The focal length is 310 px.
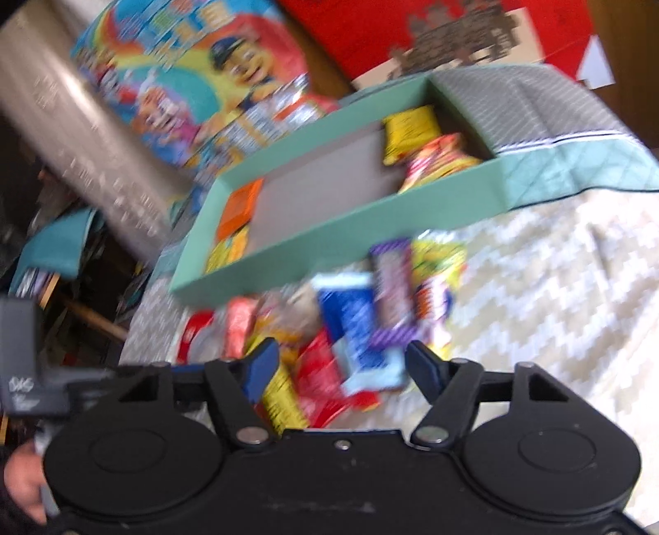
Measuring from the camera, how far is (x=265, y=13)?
14.98 inches

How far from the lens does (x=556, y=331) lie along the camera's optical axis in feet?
0.557

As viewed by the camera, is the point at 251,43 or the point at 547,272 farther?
the point at 251,43

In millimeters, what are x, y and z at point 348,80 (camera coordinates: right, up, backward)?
(15, 361, -498)

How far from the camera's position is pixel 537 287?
7.62 inches

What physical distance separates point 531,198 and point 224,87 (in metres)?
0.527

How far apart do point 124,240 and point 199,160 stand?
1.364ft

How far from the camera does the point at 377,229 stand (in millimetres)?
264

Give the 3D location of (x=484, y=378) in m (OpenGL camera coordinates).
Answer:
(0.044, -0.033, -0.082)

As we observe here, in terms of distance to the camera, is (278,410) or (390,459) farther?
(278,410)

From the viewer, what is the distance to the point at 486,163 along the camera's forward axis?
0.207 metres

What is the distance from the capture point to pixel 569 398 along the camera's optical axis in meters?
0.059

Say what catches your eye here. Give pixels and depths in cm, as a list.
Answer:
- purple bar [391, 296]: 21.7 cm
- blue-and-white packet [363, 329]: 21.4 cm

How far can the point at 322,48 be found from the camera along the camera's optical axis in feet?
1.452

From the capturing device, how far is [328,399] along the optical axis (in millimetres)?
204

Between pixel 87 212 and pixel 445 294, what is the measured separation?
2.727 ft

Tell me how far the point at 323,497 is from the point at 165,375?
0.195 feet

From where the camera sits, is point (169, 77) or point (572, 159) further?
point (169, 77)
